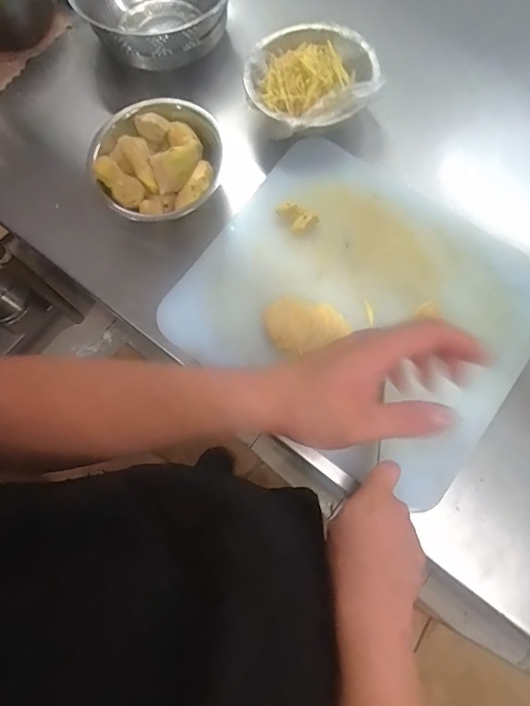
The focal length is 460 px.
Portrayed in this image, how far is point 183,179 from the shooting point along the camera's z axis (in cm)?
57.9

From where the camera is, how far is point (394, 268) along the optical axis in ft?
1.886

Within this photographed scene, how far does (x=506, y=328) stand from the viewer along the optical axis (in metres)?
0.530

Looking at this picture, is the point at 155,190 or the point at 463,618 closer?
the point at 155,190

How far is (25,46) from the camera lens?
0.721 m

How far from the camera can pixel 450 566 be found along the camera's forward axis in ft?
1.586

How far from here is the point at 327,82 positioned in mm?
594

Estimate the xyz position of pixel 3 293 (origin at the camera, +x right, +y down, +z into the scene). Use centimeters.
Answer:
(-74.6, -17.0, 131.5)

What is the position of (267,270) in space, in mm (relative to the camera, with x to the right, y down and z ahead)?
(3, -105, 586)

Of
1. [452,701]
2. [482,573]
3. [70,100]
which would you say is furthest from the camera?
[452,701]

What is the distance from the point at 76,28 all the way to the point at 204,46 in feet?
0.724

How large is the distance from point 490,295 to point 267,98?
369mm

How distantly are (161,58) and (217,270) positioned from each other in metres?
0.330

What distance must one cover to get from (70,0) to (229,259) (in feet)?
1.460

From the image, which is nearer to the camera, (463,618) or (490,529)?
(490,529)

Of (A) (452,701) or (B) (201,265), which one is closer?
(B) (201,265)

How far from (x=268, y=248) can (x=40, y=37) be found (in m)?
0.531

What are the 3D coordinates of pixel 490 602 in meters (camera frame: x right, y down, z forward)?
(0.235, 0.260, 0.480)

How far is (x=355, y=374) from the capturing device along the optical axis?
0.300 m

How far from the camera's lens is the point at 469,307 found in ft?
1.795

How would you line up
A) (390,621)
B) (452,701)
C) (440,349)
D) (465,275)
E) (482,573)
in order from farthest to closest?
(452,701) > (465,275) > (482,573) > (390,621) > (440,349)

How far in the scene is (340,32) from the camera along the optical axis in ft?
1.975

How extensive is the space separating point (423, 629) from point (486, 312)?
3.248 feet
